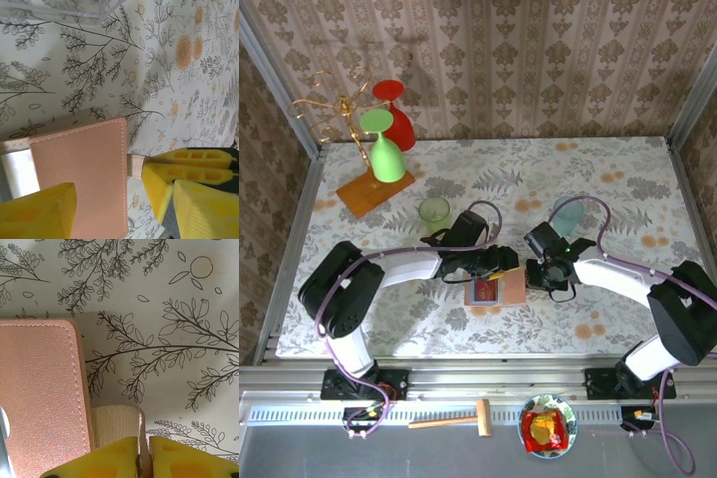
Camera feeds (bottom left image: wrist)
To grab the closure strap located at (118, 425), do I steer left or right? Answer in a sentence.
The closure strap located at (118, 425) is positioned to the gripper's left.
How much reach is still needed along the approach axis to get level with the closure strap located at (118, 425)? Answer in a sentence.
In the gripper's forward direction, the gap from the tips to the closure strap located at (118, 425) measures 27 mm.
